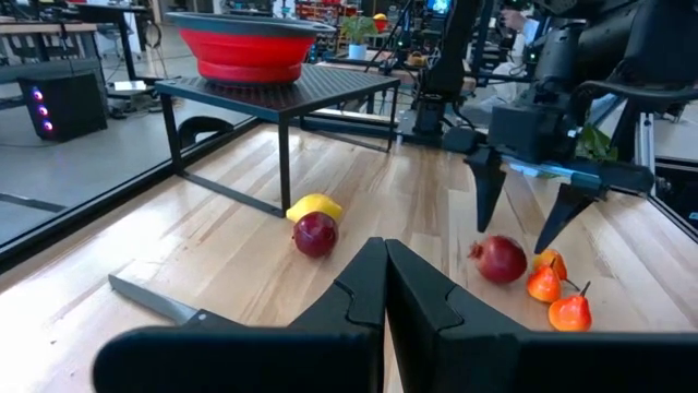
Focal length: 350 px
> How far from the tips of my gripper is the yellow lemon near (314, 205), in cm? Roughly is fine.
Approximately 31 cm.
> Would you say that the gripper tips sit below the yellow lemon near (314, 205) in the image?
Yes.
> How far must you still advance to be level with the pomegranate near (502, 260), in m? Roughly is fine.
Approximately 0.22 m.
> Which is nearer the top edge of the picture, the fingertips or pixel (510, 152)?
Pixel (510, 152).
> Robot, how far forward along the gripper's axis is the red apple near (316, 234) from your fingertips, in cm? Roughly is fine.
Approximately 23 cm.
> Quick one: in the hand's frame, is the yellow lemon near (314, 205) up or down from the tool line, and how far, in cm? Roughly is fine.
9 cm down.
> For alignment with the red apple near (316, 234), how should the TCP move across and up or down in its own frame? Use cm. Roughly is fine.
5 cm left; 10 cm down.
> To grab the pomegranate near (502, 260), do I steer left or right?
Right.
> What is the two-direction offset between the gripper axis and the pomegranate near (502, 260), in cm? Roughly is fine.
14 cm right; 12 cm down.
